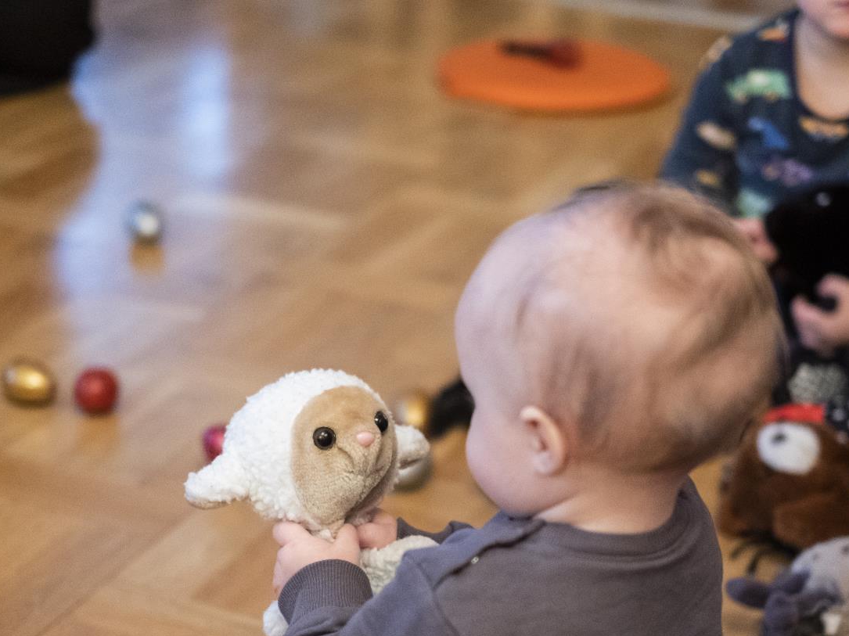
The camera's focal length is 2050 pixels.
Q1. The orange foam disc is how far from the camera? Roughly is fine.
A1. 2.9 metres

Q2. Tell me the distance from the viewpoint to the baby at (548, 590). Roughly is fine.
A2. 1.1 metres

Q3. Can you tell how far point (374, 450) is from the camera? Roughly is fine.
A3. 1.3 metres

